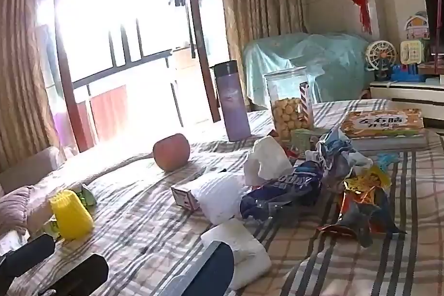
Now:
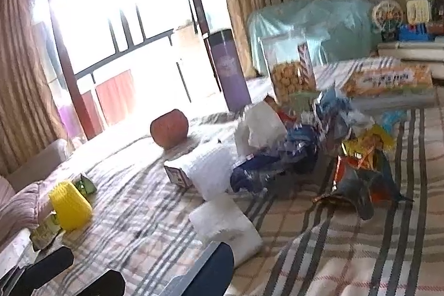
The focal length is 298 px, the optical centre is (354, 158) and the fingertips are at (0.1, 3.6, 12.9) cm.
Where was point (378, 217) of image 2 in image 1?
[375, 246]
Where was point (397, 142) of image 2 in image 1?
[392, 181]
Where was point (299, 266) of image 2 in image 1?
[306, 285]
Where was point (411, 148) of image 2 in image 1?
[404, 186]
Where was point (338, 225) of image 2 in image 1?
[340, 252]
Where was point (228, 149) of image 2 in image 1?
[236, 178]
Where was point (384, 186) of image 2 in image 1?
[381, 220]
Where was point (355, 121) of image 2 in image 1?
[355, 161]
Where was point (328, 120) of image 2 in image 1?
[332, 159]
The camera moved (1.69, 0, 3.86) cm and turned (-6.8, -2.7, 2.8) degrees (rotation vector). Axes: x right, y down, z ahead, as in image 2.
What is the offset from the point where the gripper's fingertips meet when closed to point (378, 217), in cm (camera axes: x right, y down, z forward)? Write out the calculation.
Match in image 1: (375, 246)
Lens distortion: small
Corrected for the turn = (375, 246) rotated by (6.8, 2.7, -2.8) degrees = (392, 208)
Parallax in x = 392 - 378 = 14 px
Pixels from centre = 392 - 354 = 38 px
Depth = (focal length · move right - pixels from centre · move ahead) / parallax = (298 · 1.69 - 38 · 3.86) / 14 = (503.62 - 146.68) / 14 = 356.94 / 14 = 25.5 cm
Right of the camera ≈ 2.1 cm
Down from the camera ≈ 5.2 cm
From the fingertips = (right, down, depth) - fingertips = (2.1, 5.2, 25.5) - (0.1, 3.6, 12.9) = (2.0, 1.6, 12.6) cm
Between the fingers? no
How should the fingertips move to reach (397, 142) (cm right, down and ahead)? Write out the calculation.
Match in image 1: (392, 181)
Lens distortion: too large to triangulate
Depth by eye ≈ 34.4 cm
Right of the camera = (x - centre x) · depth / focal length = (397 - 354) · 34.4 / 298 = 5.0 cm
Down from the camera = (y - centre y) · depth / focal length = (142 - 158) · 34.4 / 298 = -1.8 cm
From the fingertips = (right, down, depth) - fingertips = (5.0, -1.8, 34.4) - (0.1, 3.6, 12.9) = (4.9, -5.4, 21.5) cm
Between the fingers? no
